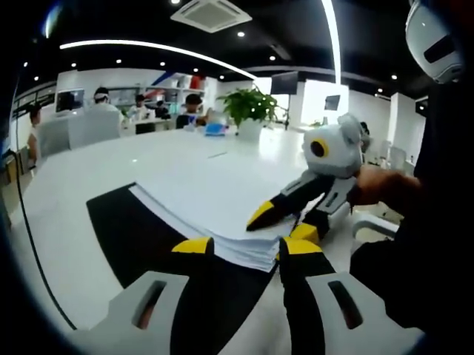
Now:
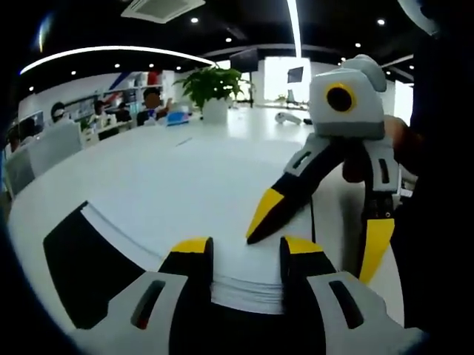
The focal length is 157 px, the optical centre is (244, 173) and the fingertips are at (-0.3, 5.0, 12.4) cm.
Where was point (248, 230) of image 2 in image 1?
[248, 223]
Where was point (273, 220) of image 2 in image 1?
[265, 219]
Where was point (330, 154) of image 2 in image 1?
[314, 185]
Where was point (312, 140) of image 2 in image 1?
[304, 174]
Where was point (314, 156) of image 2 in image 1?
[301, 184]
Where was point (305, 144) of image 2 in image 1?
[301, 175]
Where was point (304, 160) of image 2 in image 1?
[295, 186]
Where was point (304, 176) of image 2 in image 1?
[291, 196]
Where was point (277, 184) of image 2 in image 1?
[273, 199]
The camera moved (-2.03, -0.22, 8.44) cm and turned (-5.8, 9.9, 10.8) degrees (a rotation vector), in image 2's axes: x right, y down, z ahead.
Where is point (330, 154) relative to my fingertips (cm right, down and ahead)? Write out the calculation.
Same point in image 1: (314, 185)
Lens distortion: large, but it mostly cancels out here
Without the rotation = (314, 185) rotated by (5.8, -9.9, -10.8) degrees = (283, 159)
Shift in x = 283 - 330 = -47 px
Pixels from centre = 283 - 244 = 39 px
Depth = (focal length · move right - pixels from centre · move ahead) / shift = (157 · (-2.03) - 39 · 8.44) / (-47) = (-318.71 - 329.16) / (-47) = -647.87 / (-47) = 13.8 cm
Right of the camera ≈ 8.6 cm
Down from the camera ≈ -1.9 cm
Offset = (right, down, depth) - fingertips = (8.6, -1.9, 13.8) - (-0.3, 5.0, 12.4) = (8.9, -6.9, 1.4) cm
If I closed now, would that point be between the fingertips? no
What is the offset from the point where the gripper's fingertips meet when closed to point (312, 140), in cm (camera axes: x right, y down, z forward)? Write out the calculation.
Same point in image 1: (304, 174)
Lens distortion: small
Without the rotation = (304, 174) rotated by (5.8, -9.9, -10.8) degrees = (273, 150)
Shift in x = 273 - 312 = -39 px
Pixels from centre = 273 - 244 = 29 px
Depth = (focal length · move right - pixels from centre · move ahead) / shift = (157 · (-2.03) - 29 · 8.44) / (-39) = (-318.71 - 244.76) / (-39) = -563.47 / (-39) = 14.4 cm
Right of the camera ≈ 6.8 cm
Down from the camera ≈ -3.3 cm
Offset = (right, down, depth) - fingertips = (6.8, -3.3, 14.4) - (-0.3, 5.0, 12.4) = (7.1, -8.3, 2.0) cm
If I closed now, would that point be between the fingertips? no
